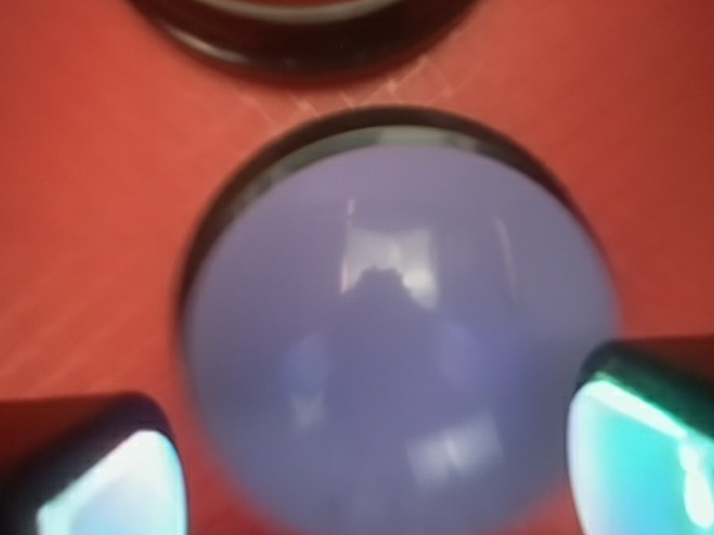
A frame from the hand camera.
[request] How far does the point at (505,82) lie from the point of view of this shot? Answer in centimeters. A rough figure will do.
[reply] 11
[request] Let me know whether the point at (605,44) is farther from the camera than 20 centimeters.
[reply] no
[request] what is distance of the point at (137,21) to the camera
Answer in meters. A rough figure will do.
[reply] 0.11
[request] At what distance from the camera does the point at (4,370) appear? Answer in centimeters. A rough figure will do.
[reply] 12
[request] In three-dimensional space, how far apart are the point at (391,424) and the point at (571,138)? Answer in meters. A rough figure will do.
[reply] 0.07
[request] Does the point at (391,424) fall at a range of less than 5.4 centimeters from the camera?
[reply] no
